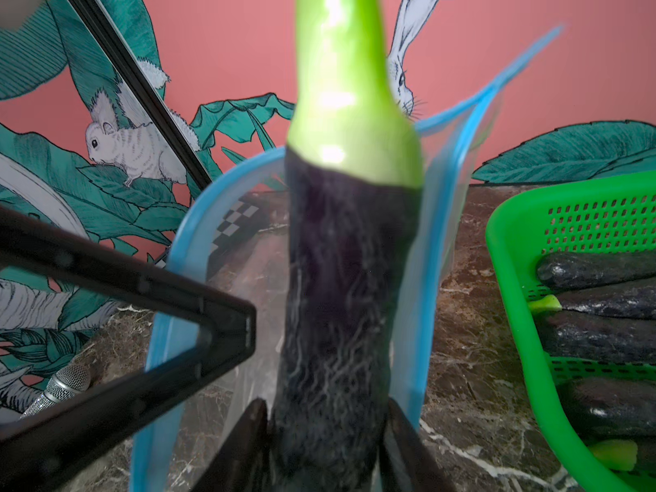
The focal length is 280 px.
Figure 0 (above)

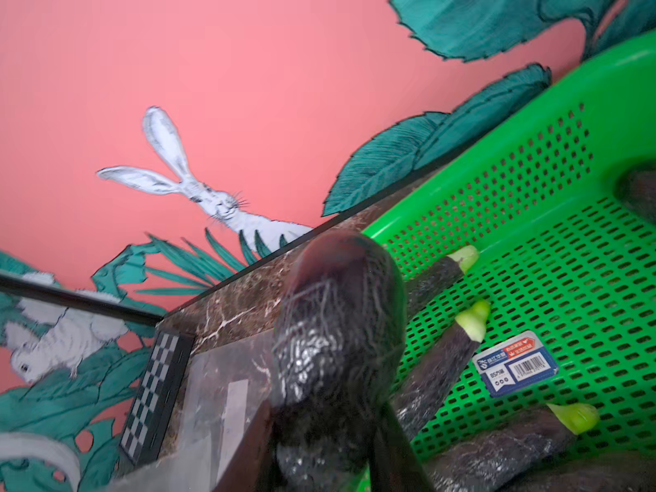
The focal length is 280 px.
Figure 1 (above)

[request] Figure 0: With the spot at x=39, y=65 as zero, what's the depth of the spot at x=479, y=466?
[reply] about -229 mm
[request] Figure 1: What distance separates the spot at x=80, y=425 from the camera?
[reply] about 613 mm
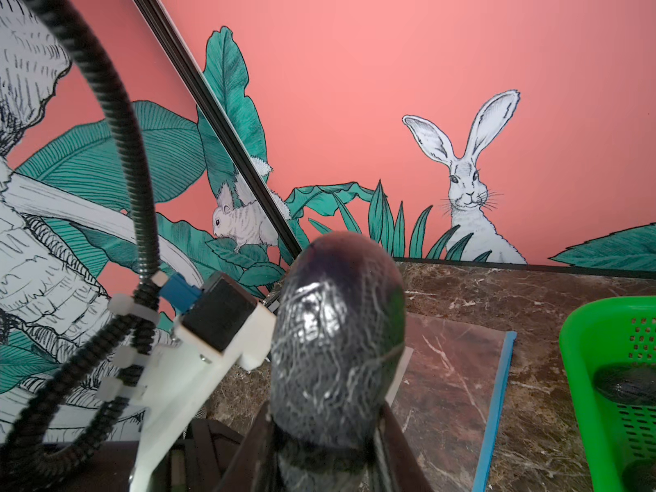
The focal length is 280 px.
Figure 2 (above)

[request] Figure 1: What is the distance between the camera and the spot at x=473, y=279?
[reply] about 289 mm
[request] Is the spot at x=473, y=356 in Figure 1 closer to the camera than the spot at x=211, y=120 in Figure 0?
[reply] yep
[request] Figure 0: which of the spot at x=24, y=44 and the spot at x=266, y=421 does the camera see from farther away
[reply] the spot at x=24, y=44
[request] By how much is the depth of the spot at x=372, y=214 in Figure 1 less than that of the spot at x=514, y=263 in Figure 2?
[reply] 135 mm
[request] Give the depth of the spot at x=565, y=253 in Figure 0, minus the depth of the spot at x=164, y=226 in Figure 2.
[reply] -325 mm
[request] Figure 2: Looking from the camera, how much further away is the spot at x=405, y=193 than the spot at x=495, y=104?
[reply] about 164 mm
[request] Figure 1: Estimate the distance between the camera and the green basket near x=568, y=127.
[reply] about 226 mm
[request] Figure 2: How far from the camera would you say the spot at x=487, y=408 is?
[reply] about 369 mm
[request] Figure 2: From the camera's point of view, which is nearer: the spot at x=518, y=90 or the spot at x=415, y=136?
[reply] the spot at x=518, y=90
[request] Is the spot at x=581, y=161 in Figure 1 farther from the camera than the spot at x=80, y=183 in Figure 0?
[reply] nope
